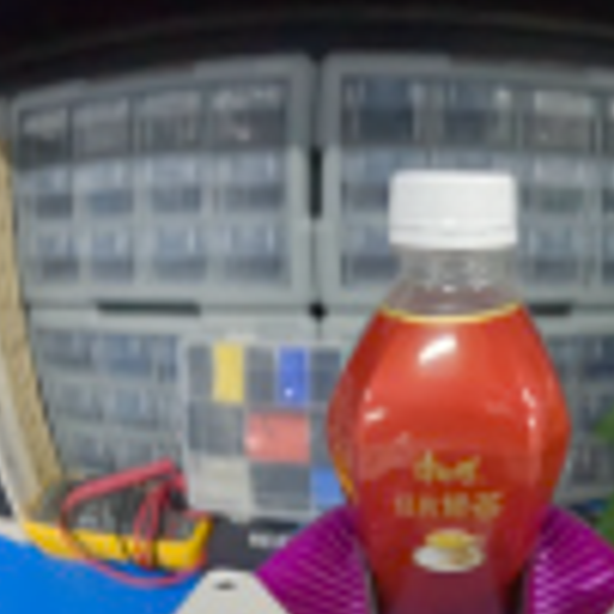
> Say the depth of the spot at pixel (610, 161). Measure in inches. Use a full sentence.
The camera is separated from the spot at pixel (610, 161) by 13.2 inches.
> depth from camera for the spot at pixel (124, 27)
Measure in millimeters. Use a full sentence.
The distance from the camera to the spot at pixel (124, 27) is 454 millimeters.
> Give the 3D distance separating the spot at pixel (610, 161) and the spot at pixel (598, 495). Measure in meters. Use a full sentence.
The spot at pixel (598, 495) lies at a distance from the spot at pixel (610, 161) of about 0.295 meters.
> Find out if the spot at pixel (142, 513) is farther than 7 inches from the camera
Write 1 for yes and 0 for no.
1
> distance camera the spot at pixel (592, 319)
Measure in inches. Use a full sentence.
Looking through the camera, the spot at pixel (592, 319) is about 14.4 inches away.
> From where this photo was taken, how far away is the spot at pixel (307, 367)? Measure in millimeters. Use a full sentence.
The depth of the spot at pixel (307, 367) is 367 millimeters.
